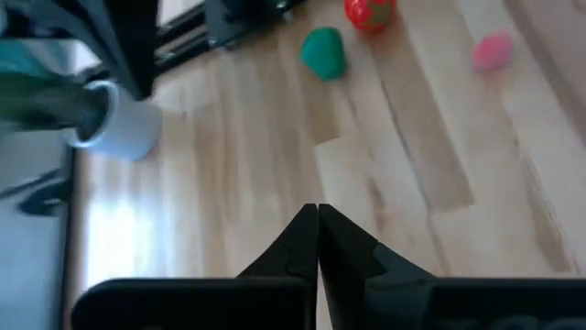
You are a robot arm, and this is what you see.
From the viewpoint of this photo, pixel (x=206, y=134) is 0.405 metres away.
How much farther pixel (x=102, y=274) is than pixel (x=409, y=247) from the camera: 0.148 metres.
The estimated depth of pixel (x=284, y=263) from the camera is 0.063 metres.
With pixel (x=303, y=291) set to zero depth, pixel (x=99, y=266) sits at 0.390 metres.
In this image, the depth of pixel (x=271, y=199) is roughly 0.340 metres.
